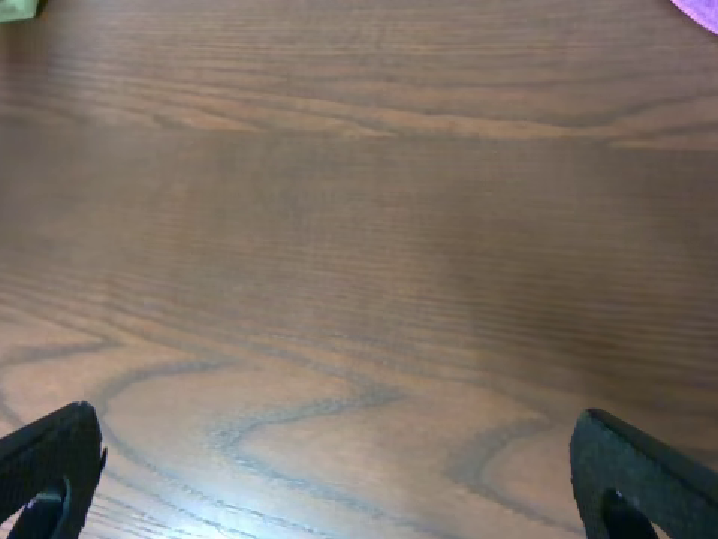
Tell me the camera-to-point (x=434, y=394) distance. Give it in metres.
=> ~0.279 metres
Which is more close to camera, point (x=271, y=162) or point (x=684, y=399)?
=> Point (x=684, y=399)
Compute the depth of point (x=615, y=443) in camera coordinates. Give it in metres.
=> ~0.084 metres
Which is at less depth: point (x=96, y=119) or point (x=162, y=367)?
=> Point (x=162, y=367)
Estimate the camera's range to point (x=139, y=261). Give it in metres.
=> ~0.345 metres
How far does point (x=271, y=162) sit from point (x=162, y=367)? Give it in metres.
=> ~0.165 metres
